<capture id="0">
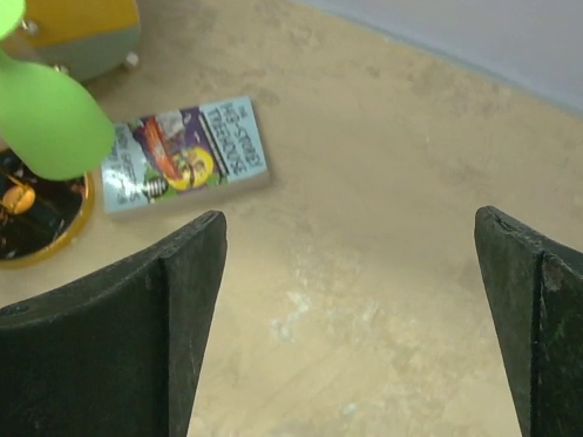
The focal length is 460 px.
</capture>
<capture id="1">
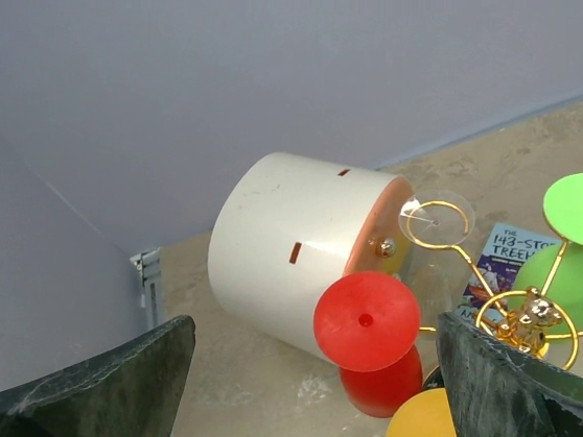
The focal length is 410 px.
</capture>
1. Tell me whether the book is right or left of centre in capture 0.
left
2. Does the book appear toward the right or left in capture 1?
right
